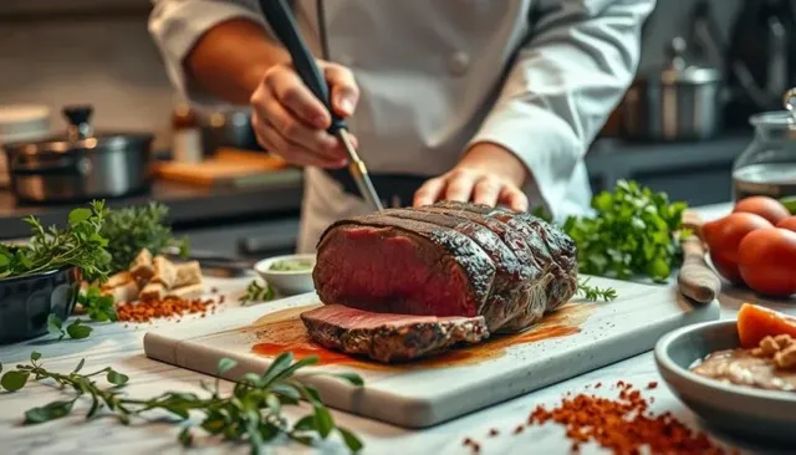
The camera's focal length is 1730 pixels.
Which is closer to where the photo was taken from, the roast beef near column 442, row 267 or the stainless steel pot near column 674, row 102?
the roast beef
Tell me the distance from the camera to the metal pot lid near column 685, row 67. I need it in feet.
9.6 ft
What's the range from the camera to the spot at pixel column 76, row 72? I need it in feet.
9.4 ft
Guess how far the spot at pixel column 379, row 284 is from the lens. I need it in feet.
4.8 ft
Depth comparison between the spot at pixel column 86, row 16 and the spot at pixel column 566, row 88: which is farther?
the spot at pixel column 86, row 16
